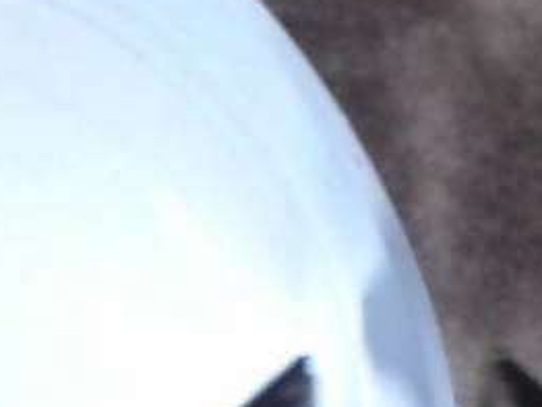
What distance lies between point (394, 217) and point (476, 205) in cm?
1.6

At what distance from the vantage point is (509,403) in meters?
0.111

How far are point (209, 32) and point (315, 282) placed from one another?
4.0 centimetres

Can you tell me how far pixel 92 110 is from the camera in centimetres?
14.8

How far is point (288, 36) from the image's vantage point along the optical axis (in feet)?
0.464

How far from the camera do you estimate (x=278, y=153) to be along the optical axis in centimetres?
13.6

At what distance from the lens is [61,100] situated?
15.0cm

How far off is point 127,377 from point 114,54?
0.053m

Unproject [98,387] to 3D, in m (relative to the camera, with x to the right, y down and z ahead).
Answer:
(-0.028, 0.030, 0.160)

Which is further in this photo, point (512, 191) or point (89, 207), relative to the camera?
point (89, 207)

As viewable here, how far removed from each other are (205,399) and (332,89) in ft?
0.178

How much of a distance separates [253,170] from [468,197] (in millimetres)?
32

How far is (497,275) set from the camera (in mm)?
136

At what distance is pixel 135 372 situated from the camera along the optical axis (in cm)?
15.7

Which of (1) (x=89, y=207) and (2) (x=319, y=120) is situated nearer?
(2) (x=319, y=120)

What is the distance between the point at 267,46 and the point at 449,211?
3.6cm

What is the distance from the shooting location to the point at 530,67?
0.127 metres

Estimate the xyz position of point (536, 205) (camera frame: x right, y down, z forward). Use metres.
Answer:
(0.038, 0.000, 0.131)

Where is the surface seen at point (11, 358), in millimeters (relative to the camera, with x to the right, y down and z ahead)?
(-43, 26, 165)

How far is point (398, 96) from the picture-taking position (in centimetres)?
13.6
